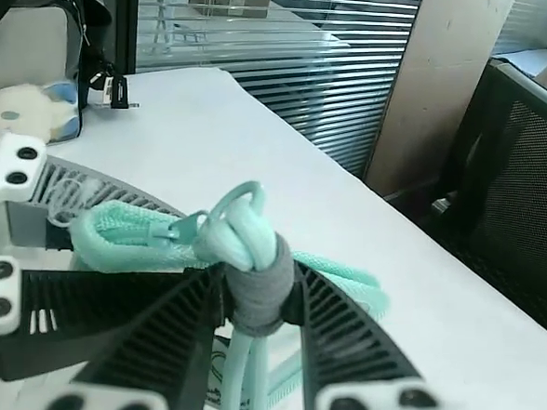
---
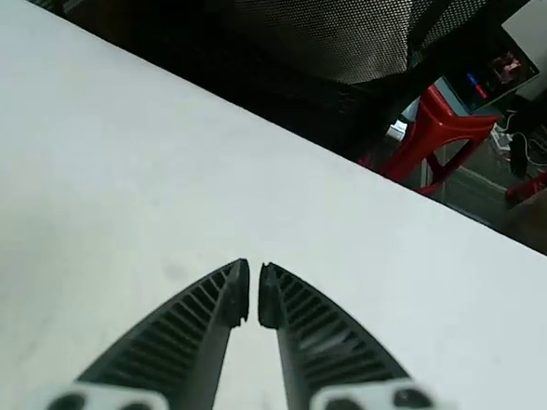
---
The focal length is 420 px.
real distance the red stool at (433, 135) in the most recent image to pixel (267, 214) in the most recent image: 903 mm.
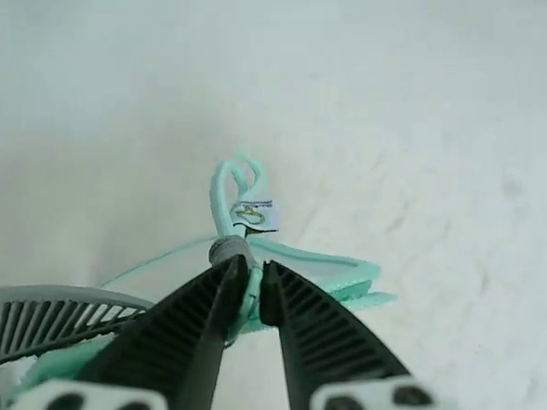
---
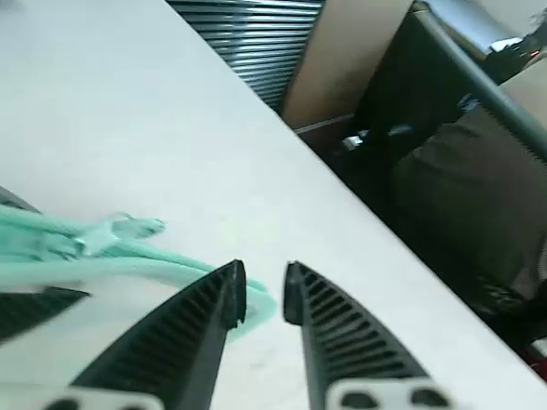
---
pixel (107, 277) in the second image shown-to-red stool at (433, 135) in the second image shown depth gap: 843 mm.
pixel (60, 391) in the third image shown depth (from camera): 73 mm.
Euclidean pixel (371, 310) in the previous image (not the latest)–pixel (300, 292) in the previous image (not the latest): 226 mm.
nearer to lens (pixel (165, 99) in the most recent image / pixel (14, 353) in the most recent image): Pixel (14, 353) in the most recent image.
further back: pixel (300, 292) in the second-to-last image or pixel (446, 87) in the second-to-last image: Pixel (446, 87) in the second-to-last image.
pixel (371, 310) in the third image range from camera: 323 mm.
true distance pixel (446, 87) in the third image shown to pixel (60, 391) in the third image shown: 373 mm.
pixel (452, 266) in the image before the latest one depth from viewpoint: 330 mm.
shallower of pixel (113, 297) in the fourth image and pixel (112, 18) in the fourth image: Pixel (113, 297) in the fourth image.
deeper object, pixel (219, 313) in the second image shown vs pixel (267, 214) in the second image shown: Pixel (267, 214) in the second image shown.
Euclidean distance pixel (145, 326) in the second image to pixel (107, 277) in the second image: 199 mm.
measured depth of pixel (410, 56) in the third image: 375 mm.
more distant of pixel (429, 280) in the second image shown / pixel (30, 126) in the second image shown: Pixel (429, 280) in the second image shown.
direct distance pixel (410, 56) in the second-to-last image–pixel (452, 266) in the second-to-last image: 187 mm.
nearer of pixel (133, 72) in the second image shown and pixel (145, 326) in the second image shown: Pixel (145, 326) in the second image shown.
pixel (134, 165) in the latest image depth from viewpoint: 410 mm.
